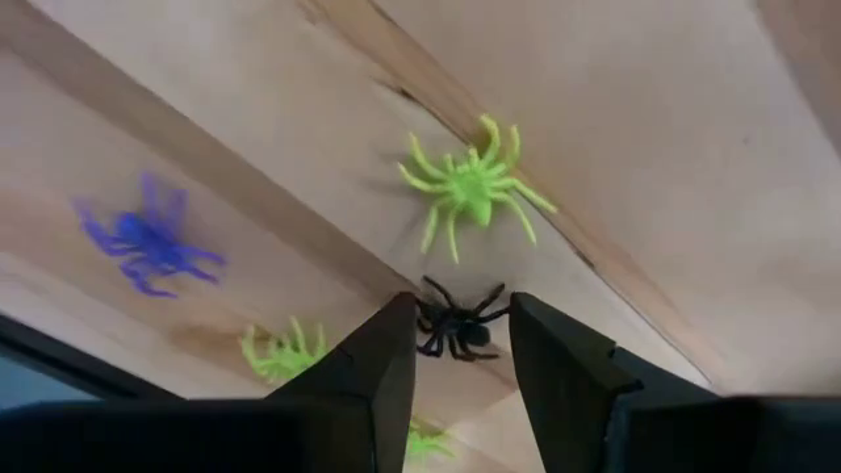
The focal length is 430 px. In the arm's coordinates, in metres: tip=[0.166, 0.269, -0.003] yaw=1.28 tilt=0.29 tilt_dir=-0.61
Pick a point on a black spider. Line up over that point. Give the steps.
Black spider: at (456, 322)
Spot straight below the gripper: (471, 298)
Gap right in the picture: about -0.004 m
Gap up in the picture: about -0.008 m
Picture right, in the arm's axes = (cos(yaw), sin(yaw)) = (cos(1.28), sin(1.28)) = (0.287, 0.958)
Picture up, in the arm's axes = (-sin(yaw), cos(yaw)) = (-0.958, 0.287)
Move = gap right * picture right + gap up * picture up = -0.004 * (0.287, 0.958) + (-0.008) * (-0.958, 0.287) = (0.007, -0.006) m
Target = tip + move = (0.166, 0.269) + (0.007, -0.006) = (0.173, 0.263) m
Distance to move = sqrt(0.007^2 + (-0.006)^2) = 0.009 m
Lined up before the move (within 0.02 m)? 0.009 < 0.02, so yes
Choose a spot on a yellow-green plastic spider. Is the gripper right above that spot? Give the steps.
Yellow-green plastic spider: at (471, 184)
Spot straight below the gripper: (471, 298)
Gap right in the picture: about -0.003 m
Gap up in the picture: about 0.034 m
Picture right, in the arm's axes = (cos(yaw), sin(yaw)) = (cos(1.28), sin(1.28)) = (0.287, 0.958)
Picture up, in the arm's axes = (-sin(yaw), cos(yaw)) = (-0.958, 0.287)
Move = gap right * picture right + gap up * picture up = -0.003 * (0.287, 0.958) + 0.034 * (-0.958, 0.287) = (-0.033, 0.007) m
Target = tip + move = (0.166, 0.269) + (-0.033, 0.007) = (0.133, 0.276) m
Distance to move = sqrt((-0.033)^2 + 0.007^2) = 0.034 m
Lined up (within 0.02 m)? 0.034 >= 0.02, so no
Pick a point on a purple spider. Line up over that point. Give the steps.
Purple spider: at (147, 230)
Spot straight below the gripper: (471, 298)
Gap right in the picture: about -0.080 m
Gap up in the picture: about 0.019 m
Picture right, in the arm's axes = (cos(yaw), sin(yaw)) = (cos(1.28), sin(1.28)) = (0.287, 0.958)
Picture up, in the arm's axes = (-sin(yaw), cos(yaw)) = (-0.958, 0.287)
Move = gap right * picture right + gap up * picture up = -0.080 * (0.287, 0.958) + 0.019 * (-0.958, 0.287) = (-0.041, -0.071) m
Target = tip + move = (0.166, 0.269) + (-0.041, -0.071) = (0.125, 0.198) m
Distance to move = sqrt((-0.041)^2 + (-0.071)^2) = 0.082 m
Lined up before the move (within 0.02 m)? 0.082 >= 0.02, so no
